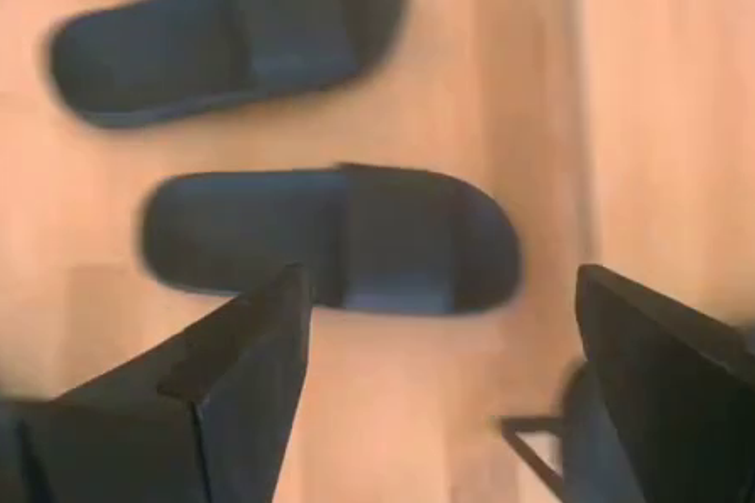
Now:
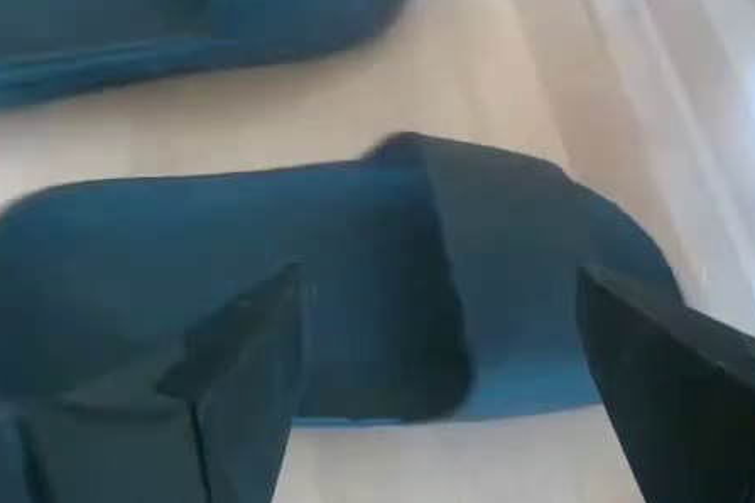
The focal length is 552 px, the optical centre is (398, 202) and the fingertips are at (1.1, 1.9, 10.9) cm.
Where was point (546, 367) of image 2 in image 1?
[408, 290]
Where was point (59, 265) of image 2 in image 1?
[181, 222]
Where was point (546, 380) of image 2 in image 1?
[408, 298]
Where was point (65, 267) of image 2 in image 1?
[183, 223]
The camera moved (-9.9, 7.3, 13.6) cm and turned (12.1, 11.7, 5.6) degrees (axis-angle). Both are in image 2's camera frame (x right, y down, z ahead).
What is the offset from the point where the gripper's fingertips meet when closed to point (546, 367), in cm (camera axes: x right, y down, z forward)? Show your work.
Same point in image 1: (408, 290)
Lens distortion: small
Corrected for the turn = (408, 290) rotated by (-12.1, -11.7, -5.6) degrees = (306, 423)
Parallax in x = 306 − 546 = -240 px
Pixels from centre = 306 − 398 = -92 px
Depth = (focal length × move right − pixels from centre × move ahead) / parallax = (552 × (-9.9) − (-92) × 13.6) / (-240) = (-5464.8 − (-1251.2)) / (-240) = -4213.6 / (-240) = 17.6 cm
Right of the camera = (x − centre x) × depth / focal length = (546 − 398) × 17.6 / 552 = 4.7 cm
Down from the camera = (y − centre y) × depth / focal length = (367 − 202) × 17.6 / 552 = 5.3 cm
Offset = (right, down, depth) − fingertips = (4.7, 5.3, 17.6) − (1.1, 1.9, 10.9) = (3.6, 3.4, 6.7) cm
If I closed now, would that point be between the fingertips? no
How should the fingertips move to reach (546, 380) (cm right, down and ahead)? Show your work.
Same point in image 1: (408, 298)
Lens distortion: small
Corrected for the turn = (408, 298) rotated by (-12.1, -11.7, -5.6) degrees = (307, 432)
Parallax in x = 307 − 546 = -239 px
Pixels from centre = 307 − 398 = -91 px
Depth = (focal length × move right − pixels from centre × move ahead) / parallax = (552 × (-9.9) − (-91) × 13.6) / (-239) = (-5464.8 − (-1237.6)) / (-239) = -4227.2 / (-239) = 17.7 cm
Right of the camera = (x − centre x) × depth / focal length = (546 − 398) × 17.7 / 552 = 4.7 cm
Down from the camera = (y − centre y) × depth / focal length = (380 − 202) × 17.7 / 552 = 5.7 cm
Offset = (right, down, depth) − fingertips = (4.7, 5.7, 17.7) − (1.1, 1.9, 10.9) = (3.6, 3.8, 6.8) cm
If I closed now, would that point be between the fingertips? no
